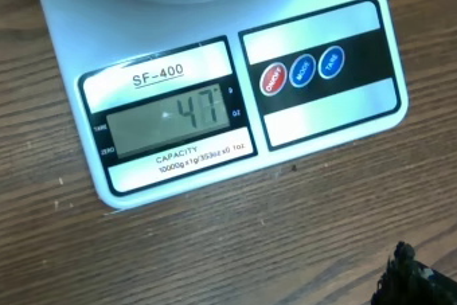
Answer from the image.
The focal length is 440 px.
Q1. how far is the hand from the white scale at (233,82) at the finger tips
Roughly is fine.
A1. 12 cm.

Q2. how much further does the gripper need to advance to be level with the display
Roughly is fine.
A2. 11 cm.

